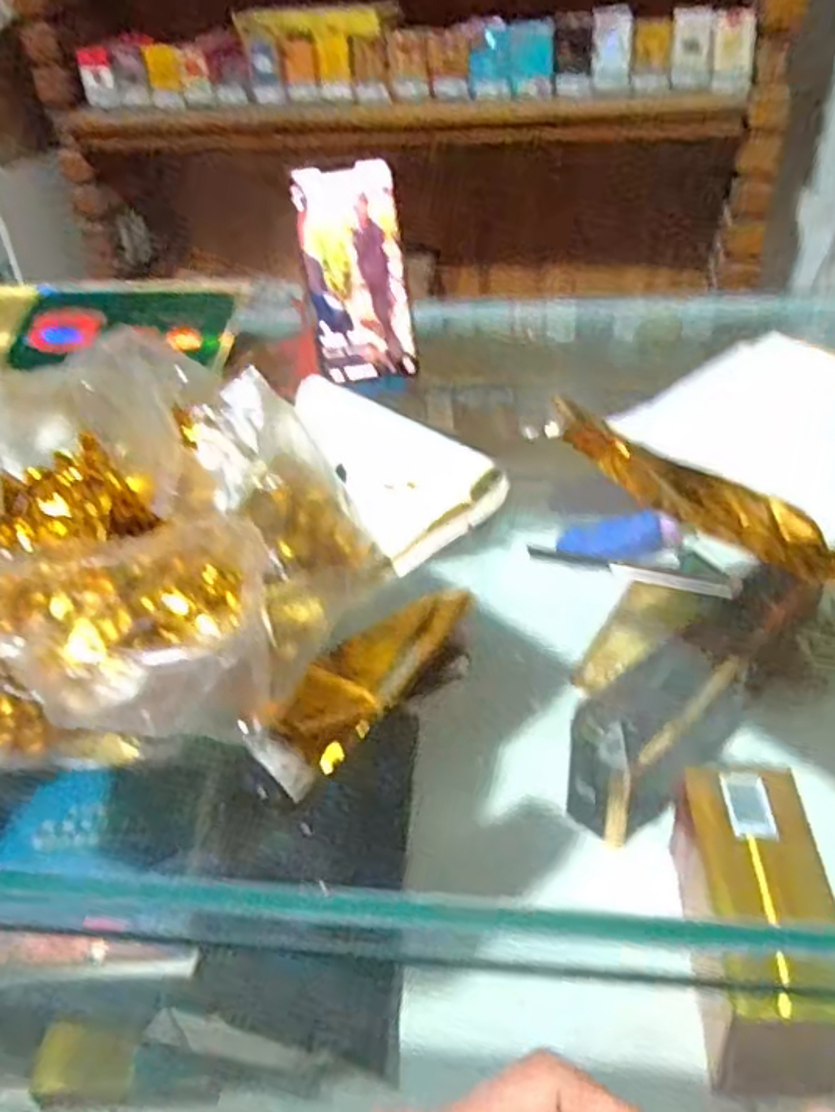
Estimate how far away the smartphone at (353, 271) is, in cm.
62.9
